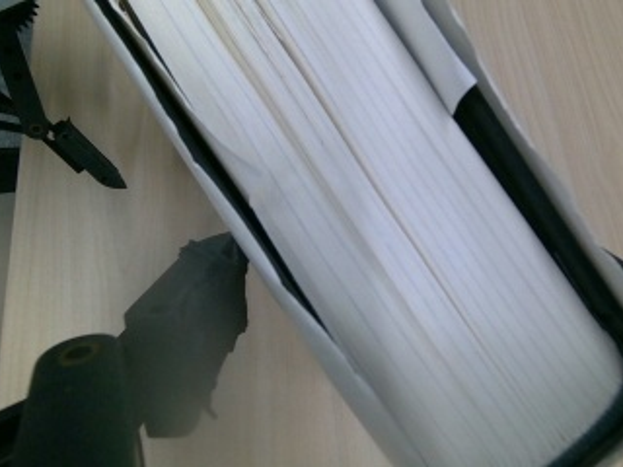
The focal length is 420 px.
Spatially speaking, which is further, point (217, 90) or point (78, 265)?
point (78, 265)

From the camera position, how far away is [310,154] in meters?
0.085

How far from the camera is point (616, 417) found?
0.214 ft

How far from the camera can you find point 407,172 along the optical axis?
3.30 inches

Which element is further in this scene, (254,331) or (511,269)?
(254,331)

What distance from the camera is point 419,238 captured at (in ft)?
0.271

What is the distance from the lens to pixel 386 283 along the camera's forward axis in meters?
0.082

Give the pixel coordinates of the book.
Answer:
(405, 224)

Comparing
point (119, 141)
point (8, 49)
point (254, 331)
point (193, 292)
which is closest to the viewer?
point (193, 292)

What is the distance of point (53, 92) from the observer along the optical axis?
31.4cm

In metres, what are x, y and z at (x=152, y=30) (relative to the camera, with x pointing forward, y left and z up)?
(0.090, 0.032, 0.042)

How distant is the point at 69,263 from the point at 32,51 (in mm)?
166

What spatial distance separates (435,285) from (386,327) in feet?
0.042

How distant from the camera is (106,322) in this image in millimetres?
268

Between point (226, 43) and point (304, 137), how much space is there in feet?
0.082

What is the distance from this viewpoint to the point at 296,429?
246 millimetres

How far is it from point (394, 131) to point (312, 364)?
20.0cm

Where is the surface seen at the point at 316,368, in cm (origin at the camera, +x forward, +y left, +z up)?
(25.6, -0.4, -8.2)
